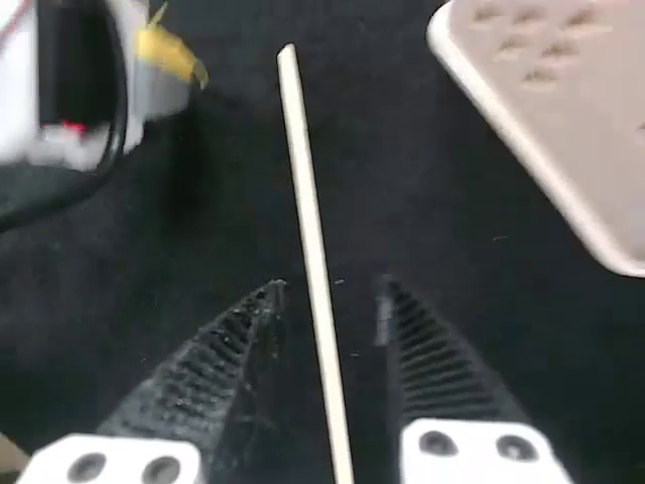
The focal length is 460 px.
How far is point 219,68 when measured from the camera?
0.687 feet

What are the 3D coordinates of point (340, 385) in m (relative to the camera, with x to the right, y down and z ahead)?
(0.009, 0.058, 0.179)

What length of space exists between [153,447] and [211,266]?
118mm

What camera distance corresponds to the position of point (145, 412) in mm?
86

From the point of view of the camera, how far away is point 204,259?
19.2 centimetres

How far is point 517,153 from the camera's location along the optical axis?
19.9 cm

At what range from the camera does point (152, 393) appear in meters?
0.090

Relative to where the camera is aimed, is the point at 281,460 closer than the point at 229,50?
Yes

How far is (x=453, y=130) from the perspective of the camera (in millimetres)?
202

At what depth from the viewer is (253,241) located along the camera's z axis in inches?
7.61

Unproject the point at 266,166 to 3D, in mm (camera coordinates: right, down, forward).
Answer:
(-22, -30, 200)

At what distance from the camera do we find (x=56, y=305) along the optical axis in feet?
0.619

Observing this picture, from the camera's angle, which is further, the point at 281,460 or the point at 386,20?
the point at 386,20

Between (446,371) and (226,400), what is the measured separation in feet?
0.150

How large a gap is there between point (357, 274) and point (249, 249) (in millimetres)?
47

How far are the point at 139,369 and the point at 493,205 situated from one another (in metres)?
0.160

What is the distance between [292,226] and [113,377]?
0.306ft

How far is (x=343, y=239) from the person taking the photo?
0.193 meters

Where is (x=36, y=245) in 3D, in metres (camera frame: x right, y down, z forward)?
(-0.119, 0.004, 0.194)
